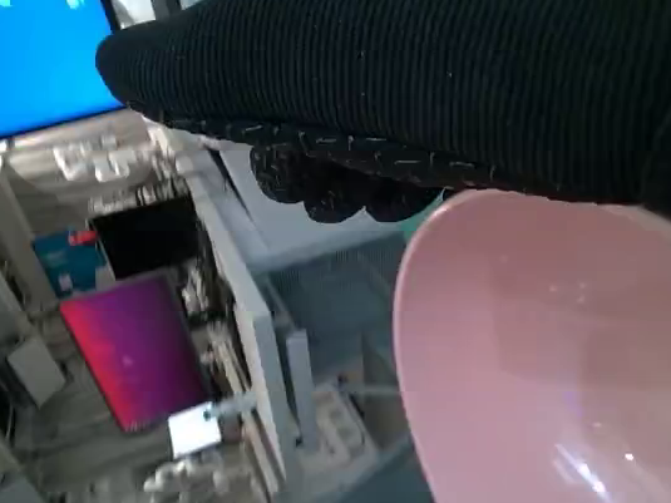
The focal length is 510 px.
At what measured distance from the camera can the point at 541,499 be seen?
193 millimetres

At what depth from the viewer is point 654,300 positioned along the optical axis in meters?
0.154

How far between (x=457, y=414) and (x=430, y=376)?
0.067ft

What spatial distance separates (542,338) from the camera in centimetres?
18.9

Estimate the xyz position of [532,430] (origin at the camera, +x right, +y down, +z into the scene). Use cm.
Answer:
(8.0, 7.3, 20.1)

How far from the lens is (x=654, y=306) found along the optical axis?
156 millimetres

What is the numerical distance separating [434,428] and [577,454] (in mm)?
55

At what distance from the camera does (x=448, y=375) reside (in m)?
0.202

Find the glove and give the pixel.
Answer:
(462, 69)

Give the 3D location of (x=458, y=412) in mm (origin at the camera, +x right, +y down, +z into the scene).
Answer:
(51, 66, 205)

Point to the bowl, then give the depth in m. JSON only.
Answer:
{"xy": [573, 383], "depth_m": 0.191}

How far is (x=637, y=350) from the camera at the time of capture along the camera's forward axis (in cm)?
16.8

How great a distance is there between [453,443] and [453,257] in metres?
0.086

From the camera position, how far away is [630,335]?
168 mm

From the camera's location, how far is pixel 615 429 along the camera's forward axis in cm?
18.3
